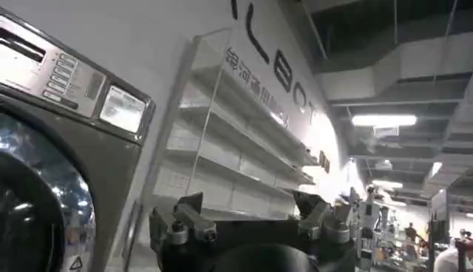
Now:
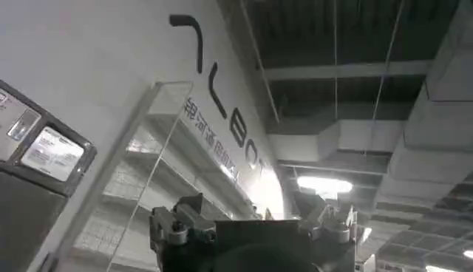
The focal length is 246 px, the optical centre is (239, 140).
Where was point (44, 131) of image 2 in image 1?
[111, 89]
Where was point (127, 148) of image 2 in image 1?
[179, 106]
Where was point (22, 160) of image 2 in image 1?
[101, 116]
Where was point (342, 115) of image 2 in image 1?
[404, 38]
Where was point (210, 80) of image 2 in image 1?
[247, 24]
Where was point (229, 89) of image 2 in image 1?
[269, 31]
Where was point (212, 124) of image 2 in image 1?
[255, 71]
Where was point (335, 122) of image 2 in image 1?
[394, 48]
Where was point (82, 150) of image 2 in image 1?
[144, 104]
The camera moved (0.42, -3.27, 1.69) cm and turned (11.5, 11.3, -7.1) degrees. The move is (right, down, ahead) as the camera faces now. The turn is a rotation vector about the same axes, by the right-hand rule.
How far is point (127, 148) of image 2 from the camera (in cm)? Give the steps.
In image 1: (179, 106)
Lens distortion: small
With the camera's turn undone = (179, 106) rotated by (-11.5, -11.3, 7.1) degrees = (127, 144)
Shift in y = 144 - 148 = -4 px, too small to triangulate
Depth ≈ 168.0 cm
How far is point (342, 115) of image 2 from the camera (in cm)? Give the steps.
In image 1: (404, 38)
Lens distortion: small
With the camera's turn undone = (404, 38) rotated by (-11.5, -11.3, 7.1) degrees = (342, 114)
Shift in y = 114 - 115 = -1 px, too small to triangulate
Depth ≈ 475.6 cm
